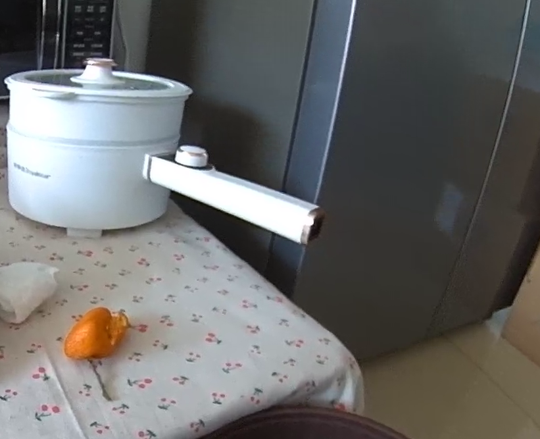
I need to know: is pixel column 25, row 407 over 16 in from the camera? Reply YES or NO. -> NO
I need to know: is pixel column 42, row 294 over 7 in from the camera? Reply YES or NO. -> YES
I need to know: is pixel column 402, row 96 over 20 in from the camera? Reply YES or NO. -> YES
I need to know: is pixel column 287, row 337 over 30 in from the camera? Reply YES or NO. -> NO
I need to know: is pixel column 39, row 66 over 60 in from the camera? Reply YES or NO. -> NO
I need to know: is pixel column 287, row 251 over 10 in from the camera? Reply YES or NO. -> YES
